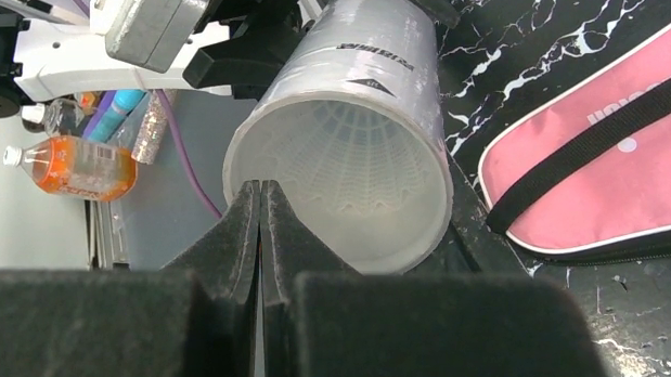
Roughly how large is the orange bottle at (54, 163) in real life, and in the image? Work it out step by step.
Actual size ~ 20.2 cm
Opposite edges: (5, 155), (135, 177)
Size in pixels = sqrt((135 - 5)**2 + (177 - 155)**2) = 132 px
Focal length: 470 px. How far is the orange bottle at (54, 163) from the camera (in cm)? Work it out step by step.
Distance = focal length * actual size / size in pixels = 470 * 20.2 / 132 = 71.9 cm
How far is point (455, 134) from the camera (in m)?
0.410
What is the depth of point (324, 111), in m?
0.174
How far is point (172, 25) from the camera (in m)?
0.167
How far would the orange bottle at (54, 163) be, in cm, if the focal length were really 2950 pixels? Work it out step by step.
Distance = focal length * actual size / size in pixels = 2950 * 20.2 / 132 = 451.4 cm
